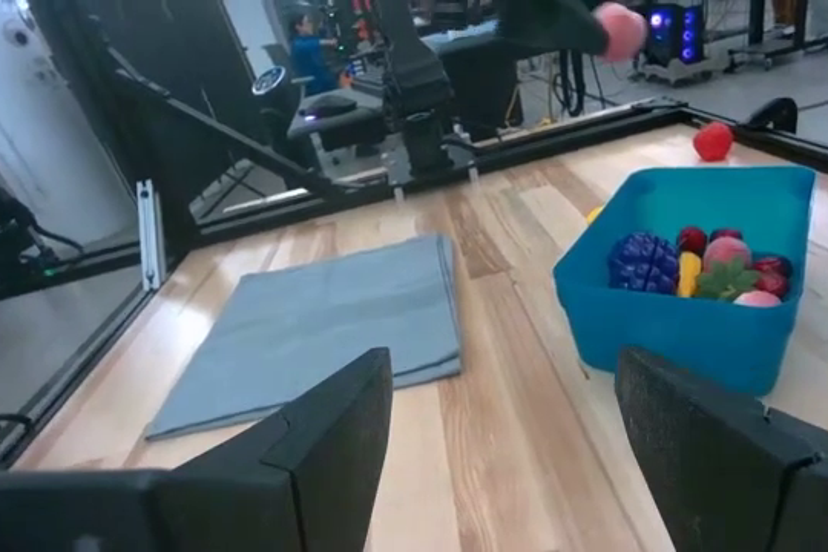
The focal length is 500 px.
### Relative to the gripper, how far over to the left or right is the pink ball located at <624, 23>, in centimeters? Answer in JSON. Positive means right.
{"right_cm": 9.2}

### Compute the distance along the gripper's forward axis from the finger tips to the pink ball located at <624, 23>. I need it in centimeters. Answer in JSON.
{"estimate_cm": 24.3}

### Where's the grey cloth located at <307, 315> relative to the claw, left or right? Answer in JSON.
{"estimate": "left"}

### State the up/down offset of the pink ball located at <624, 23> from the gripper's pointing line in the end effector's frame. I need it in centimeters. Answer in JSON. Positive means up.
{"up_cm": 9.6}

### Say the depth of the grey cloth located at <307, 315>. I need it in centimeters. Answer in JSON.
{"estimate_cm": 45.2}

